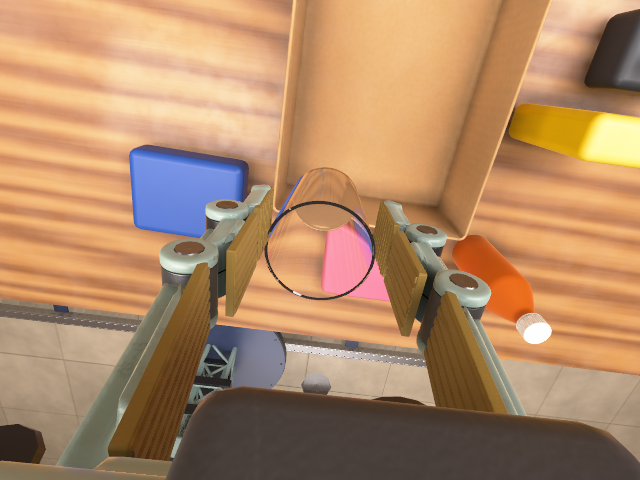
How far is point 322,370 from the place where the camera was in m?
1.71

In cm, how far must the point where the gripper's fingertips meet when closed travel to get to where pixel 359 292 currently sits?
43.2

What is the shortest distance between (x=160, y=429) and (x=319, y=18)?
1.707ft

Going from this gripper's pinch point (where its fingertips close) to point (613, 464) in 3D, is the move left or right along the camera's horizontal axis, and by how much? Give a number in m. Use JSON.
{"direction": "right", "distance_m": 0.017}

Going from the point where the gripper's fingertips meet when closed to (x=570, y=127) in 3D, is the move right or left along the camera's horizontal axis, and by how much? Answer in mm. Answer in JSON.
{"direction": "right", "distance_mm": 276}

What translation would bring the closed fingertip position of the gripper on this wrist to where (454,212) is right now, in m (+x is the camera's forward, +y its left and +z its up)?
(0.298, -0.192, 0.035)

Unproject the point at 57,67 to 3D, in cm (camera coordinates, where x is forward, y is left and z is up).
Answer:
(50.9, 38.3, 25.2)

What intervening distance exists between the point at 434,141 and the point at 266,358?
1.08 m

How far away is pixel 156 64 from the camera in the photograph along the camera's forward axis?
1.652 ft

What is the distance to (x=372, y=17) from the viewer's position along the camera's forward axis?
46.9 centimetres

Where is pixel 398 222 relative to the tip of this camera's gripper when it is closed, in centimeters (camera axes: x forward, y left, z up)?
(-1.8, -4.0, 0.4)

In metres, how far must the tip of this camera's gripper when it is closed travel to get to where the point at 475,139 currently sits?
0.36

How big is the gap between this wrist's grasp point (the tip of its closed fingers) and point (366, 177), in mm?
374

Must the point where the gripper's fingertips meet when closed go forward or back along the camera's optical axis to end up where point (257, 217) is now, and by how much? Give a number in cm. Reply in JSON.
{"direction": "back", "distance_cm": 3.1}

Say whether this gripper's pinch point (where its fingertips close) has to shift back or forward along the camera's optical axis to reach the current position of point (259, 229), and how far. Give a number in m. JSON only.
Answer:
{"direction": "back", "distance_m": 0.019}

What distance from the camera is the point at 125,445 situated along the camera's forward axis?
0.210 ft

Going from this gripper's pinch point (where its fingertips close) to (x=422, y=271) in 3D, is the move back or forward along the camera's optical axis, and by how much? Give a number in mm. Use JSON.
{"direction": "back", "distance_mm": 65}

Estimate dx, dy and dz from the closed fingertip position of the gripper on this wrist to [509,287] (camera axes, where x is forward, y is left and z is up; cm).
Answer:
(25.5, -24.7, -6.8)

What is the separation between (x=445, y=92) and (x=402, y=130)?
0.08 meters

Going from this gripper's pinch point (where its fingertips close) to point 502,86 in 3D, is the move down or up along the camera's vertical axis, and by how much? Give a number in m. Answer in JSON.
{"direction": "up", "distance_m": 0.180}
